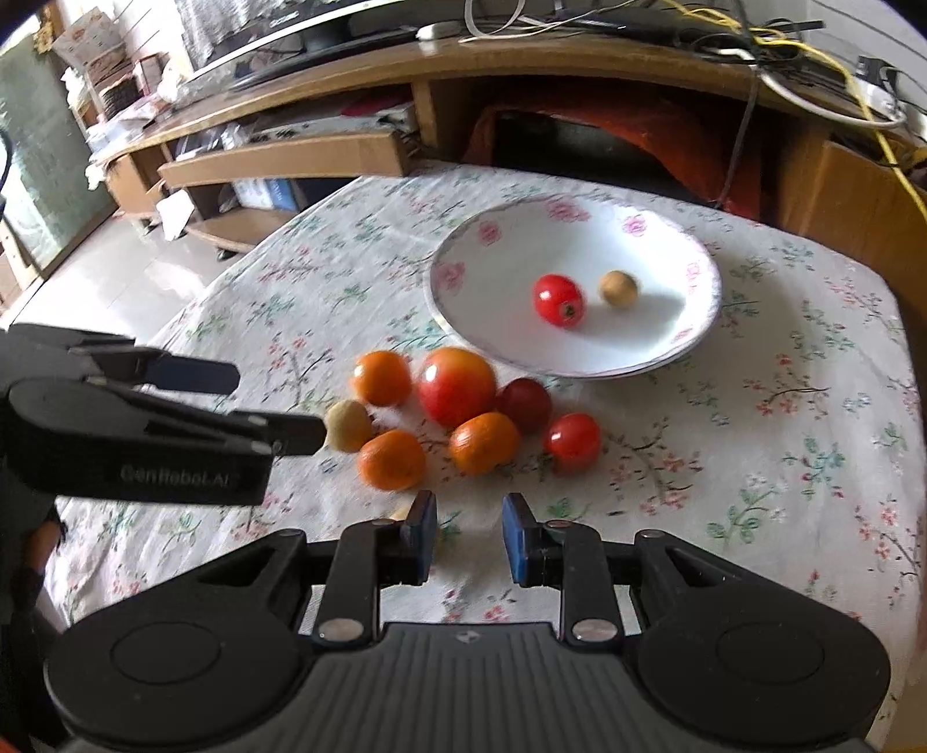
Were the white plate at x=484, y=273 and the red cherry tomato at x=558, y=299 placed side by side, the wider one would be the white plate.
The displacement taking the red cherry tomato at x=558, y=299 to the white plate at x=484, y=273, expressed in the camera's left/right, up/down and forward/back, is 39 millimeters to the left, 30 millimeters up and 52 millimeters forward.
